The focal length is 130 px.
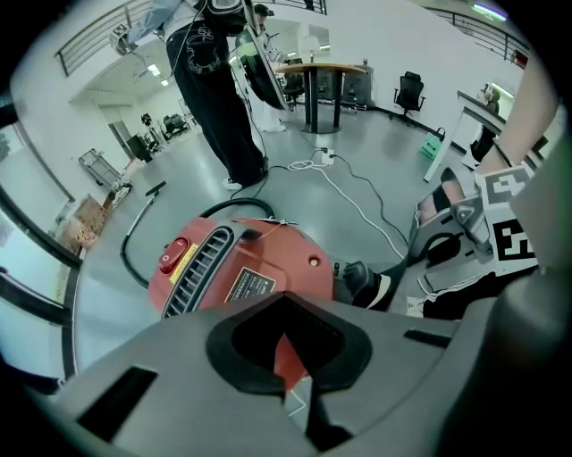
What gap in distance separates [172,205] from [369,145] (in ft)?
6.507

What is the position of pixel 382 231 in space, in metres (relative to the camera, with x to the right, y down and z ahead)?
(0.503, 0.029, 0.607)

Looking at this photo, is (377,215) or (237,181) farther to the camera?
(237,181)

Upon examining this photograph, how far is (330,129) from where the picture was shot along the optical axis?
5.015 ft

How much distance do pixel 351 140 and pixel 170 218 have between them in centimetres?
190.5

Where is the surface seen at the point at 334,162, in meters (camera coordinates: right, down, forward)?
(0.411, -0.530, 1.020)

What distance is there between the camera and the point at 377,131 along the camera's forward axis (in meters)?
1.503

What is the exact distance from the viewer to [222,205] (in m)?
0.786

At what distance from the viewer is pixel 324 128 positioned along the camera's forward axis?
1581 mm

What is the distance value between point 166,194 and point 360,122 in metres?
2.904

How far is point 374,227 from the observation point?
0.630 m

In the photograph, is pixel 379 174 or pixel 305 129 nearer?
pixel 379 174

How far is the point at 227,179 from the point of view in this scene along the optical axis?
909mm

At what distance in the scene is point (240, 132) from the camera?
68.6 centimetres

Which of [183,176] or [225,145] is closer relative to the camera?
[225,145]

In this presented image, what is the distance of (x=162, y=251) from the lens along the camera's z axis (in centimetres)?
67.5

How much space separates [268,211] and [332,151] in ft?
2.906
